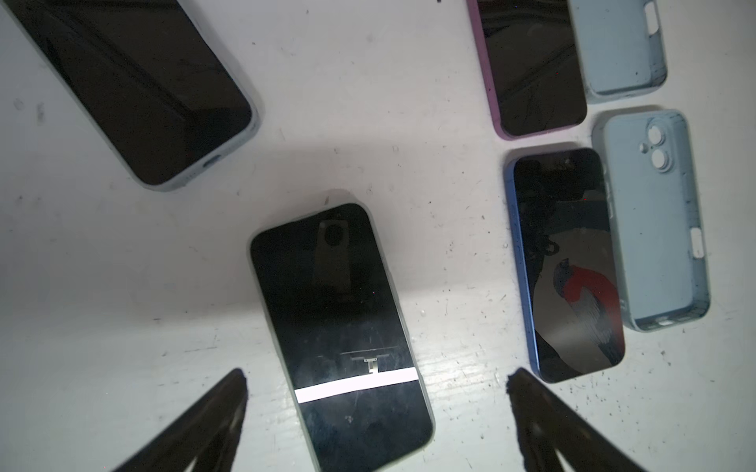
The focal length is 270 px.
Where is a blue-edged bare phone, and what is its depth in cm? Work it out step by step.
Position in the image: (555, 182)
Edges: (550, 153), (580, 374)
Size in pixels = sqrt((580 - 550)^2 + (374 - 153)^2) = 223 px
Physical size ≈ 14.5 cm
Distance = focal length * physical size / size in pixels = 270 * 14.5 / 223 = 17.6 cm
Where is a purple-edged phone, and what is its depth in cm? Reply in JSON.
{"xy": [521, 30], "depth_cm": 18.4}
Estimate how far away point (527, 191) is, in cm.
17.9
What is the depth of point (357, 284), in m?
0.16
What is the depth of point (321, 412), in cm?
15.3
